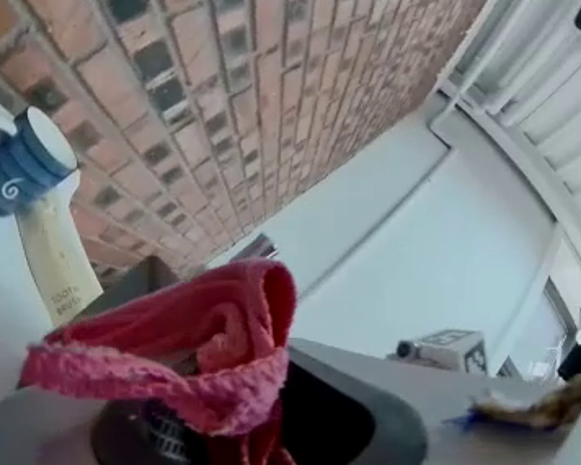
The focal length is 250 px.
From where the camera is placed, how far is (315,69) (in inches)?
18.39

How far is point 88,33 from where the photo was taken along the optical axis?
0.154 metres

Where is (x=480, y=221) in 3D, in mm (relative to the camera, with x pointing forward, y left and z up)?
(1241, -1101, 50)

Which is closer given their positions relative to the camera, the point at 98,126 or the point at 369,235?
the point at 98,126

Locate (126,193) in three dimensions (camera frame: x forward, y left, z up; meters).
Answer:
(0.386, 0.297, 0.068)

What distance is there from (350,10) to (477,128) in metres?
1.655

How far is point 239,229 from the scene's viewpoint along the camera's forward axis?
0.984m

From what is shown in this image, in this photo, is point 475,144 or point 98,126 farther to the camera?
point 475,144

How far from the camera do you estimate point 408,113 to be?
1.391 metres

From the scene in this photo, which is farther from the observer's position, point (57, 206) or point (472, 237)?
point (472, 237)

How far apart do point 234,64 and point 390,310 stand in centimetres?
112.0

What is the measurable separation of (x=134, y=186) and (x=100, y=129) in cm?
14.8

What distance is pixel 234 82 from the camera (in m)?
0.357

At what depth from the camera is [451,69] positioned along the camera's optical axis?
1251 millimetres

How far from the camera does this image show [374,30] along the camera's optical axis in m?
0.467

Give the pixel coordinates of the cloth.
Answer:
[196, 356]

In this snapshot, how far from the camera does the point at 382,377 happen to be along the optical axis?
7.0 centimetres

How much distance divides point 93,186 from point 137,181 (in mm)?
81
